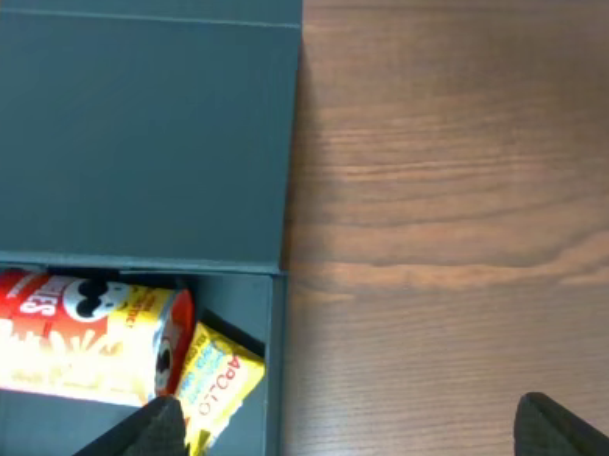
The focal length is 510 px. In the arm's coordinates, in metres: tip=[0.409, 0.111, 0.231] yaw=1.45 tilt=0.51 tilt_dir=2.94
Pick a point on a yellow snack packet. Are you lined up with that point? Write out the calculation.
Yellow snack packet: at (215, 391)
Spot straight below the gripper: (328, 331)
Error right in the picture: about -0.068 m
Error up in the picture: about -0.033 m
Picture right, in the arm's axes = (cos(yaw), sin(yaw)) = (cos(1.45), sin(1.45)) = (0.121, 0.993)
Picture up, in the arm's axes = (-sin(yaw), cos(yaw)) = (-0.993, 0.121)
Move = error right * picture right + error up * picture up = -0.068 * (0.121, 0.993) + (-0.033) * (-0.993, 0.121) = (0.025, -0.072) m
Target = tip + move = (0.409, 0.111) + (0.025, -0.072) = (0.434, 0.039) m
Length of the move = sqrt(0.025^2 + (-0.072)^2) = 0.076 m
Lined up (within 0.02 m)? 0.076 >= 0.02, so no
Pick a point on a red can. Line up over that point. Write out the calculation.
Red can: at (69, 336)
Spot straight below the gripper: (328, 331)
Error right in the picture: about -0.134 m
Error up in the picture: about 0.003 m
Picture right, in the arm's axes = (cos(yaw), sin(yaw)) = (cos(1.45), sin(1.45)) = (0.121, 0.993)
Picture up, in the arm's axes = (-sin(yaw), cos(yaw)) = (-0.993, 0.121)
Move = error right * picture right + error up * picture up = -0.134 * (0.121, 0.993) + 0.003 * (-0.993, 0.121) = (-0.019, -0.133) m
Target = tip + move = (0.409, 0.111) + (-0.019, -0.133) = (0.390, -0.022) m
Length of the move = sqrt((-0.019)^2 + (-0.133)^2) = 0.134 m
Lined up before the move (within 0.02 m)? 0.134 >= 0.02, so no
